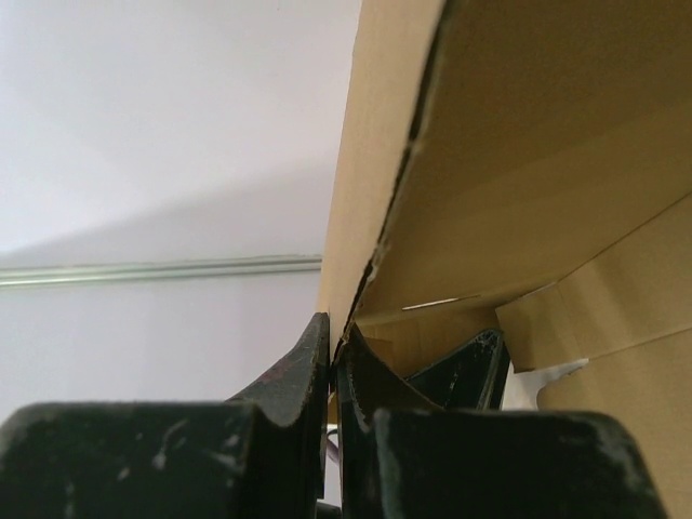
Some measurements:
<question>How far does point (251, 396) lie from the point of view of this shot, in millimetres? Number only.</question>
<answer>78</answer>
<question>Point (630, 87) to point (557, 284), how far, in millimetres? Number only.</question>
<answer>199</answer>
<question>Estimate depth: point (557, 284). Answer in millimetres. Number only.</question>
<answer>309</answer>
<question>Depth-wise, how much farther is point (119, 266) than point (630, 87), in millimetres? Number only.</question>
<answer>751</answer>
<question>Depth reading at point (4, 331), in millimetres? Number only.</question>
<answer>821</answer>
